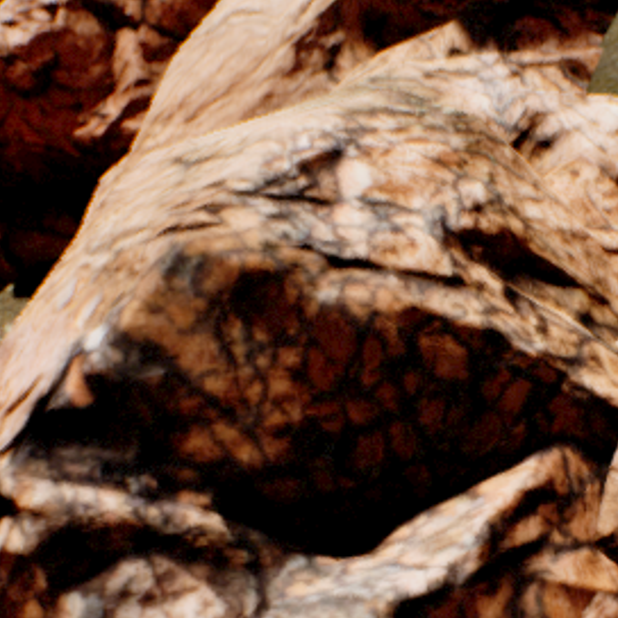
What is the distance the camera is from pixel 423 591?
6691 millimetres

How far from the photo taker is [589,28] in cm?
1686

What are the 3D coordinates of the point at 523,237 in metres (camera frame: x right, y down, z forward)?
(2.97, -0.92, 10.03)

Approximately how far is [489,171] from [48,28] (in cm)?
1910

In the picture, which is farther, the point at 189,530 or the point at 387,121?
the point at 387,121

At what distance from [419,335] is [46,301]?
211 inches

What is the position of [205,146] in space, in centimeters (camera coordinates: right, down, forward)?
(-136, -216, 1151)

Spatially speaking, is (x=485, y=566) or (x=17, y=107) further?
(x=17, y=107)

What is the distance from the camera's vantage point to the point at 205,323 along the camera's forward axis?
8347mm

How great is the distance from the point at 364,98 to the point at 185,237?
4.64 metres

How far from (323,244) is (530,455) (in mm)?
3365

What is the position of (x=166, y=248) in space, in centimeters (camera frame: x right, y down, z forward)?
(-148, -55, 865)

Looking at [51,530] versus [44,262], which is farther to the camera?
[44,262]

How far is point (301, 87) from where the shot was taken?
754 inches

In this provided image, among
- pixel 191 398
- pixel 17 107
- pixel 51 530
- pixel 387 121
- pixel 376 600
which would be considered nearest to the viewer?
pixel 376 600

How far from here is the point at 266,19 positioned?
21561 mm

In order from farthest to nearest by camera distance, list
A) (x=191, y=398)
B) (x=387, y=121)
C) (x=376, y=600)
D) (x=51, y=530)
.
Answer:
(x=387, y=121)
(x=191, y=398)
(x=51, y=530)
(x=376, y=600)

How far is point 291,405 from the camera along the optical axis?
8084mm

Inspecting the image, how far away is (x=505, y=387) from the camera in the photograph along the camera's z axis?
7.92 m

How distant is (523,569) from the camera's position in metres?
6.85

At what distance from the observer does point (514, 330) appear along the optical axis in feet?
27.5

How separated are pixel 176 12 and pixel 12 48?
4901 mm

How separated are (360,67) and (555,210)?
832 centimetres
